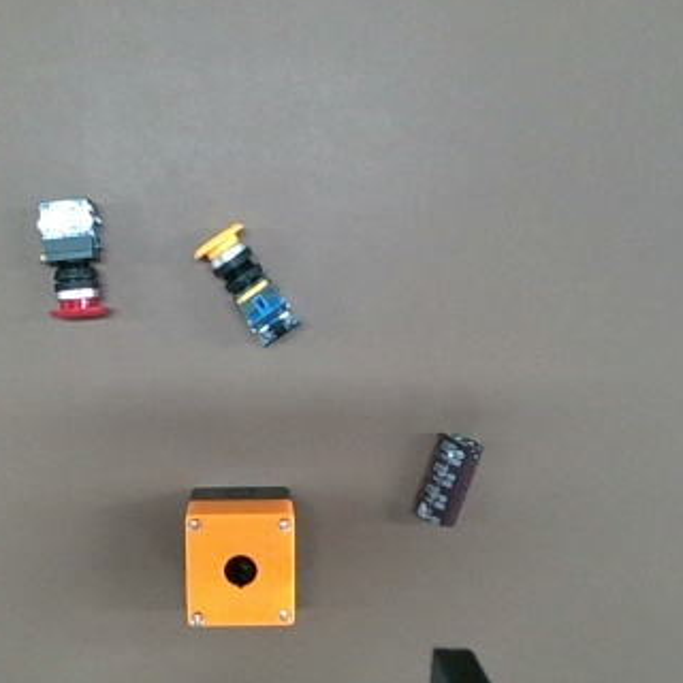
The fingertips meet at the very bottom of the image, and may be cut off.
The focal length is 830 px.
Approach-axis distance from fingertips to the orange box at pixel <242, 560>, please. 38.1 centimeters forward.
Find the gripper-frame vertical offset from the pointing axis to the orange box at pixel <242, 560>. 11.4 centimeters down.
